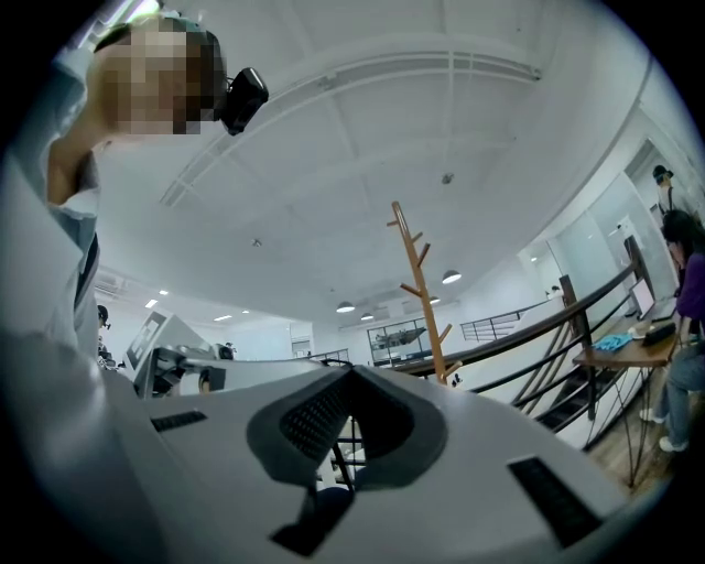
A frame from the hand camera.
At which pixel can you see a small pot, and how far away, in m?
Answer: small pot not found
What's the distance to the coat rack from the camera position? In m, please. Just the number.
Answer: 0.54
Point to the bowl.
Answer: no bowl in view
